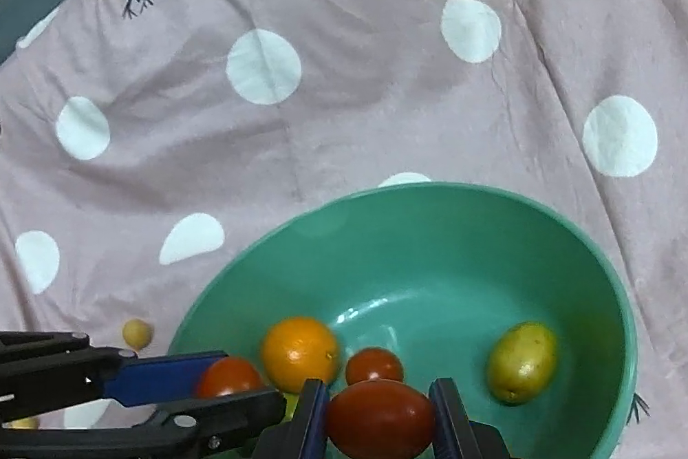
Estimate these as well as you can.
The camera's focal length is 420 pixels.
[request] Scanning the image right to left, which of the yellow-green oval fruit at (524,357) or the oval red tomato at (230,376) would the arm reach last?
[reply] The oval red tomato.
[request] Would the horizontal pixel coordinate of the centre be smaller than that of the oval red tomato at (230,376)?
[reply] No.
